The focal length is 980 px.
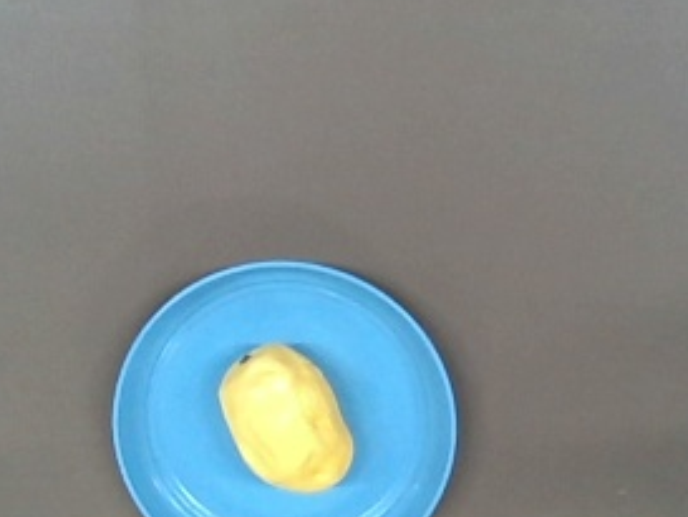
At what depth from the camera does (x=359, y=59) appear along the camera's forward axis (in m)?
0.543

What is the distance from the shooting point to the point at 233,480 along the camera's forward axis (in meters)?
0.573

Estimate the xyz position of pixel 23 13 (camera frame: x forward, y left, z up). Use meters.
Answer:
(0.545, 0.178, 0.135)

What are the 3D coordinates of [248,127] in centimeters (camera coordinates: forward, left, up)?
(55.0, 5.4, 7.3)

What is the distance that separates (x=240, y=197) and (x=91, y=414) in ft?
0.522

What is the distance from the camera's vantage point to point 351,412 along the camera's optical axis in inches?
22.16

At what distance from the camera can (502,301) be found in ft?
1.833

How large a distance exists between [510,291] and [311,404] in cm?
13.1

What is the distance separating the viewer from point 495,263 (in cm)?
55.6

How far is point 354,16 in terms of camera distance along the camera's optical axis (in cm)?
53.9

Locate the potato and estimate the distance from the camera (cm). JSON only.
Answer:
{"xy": [286, 417], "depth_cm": 52.4}

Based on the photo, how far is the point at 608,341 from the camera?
0.560 m

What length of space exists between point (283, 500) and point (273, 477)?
44 millimetres

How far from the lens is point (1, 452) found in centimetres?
58.3

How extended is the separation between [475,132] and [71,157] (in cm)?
22.8
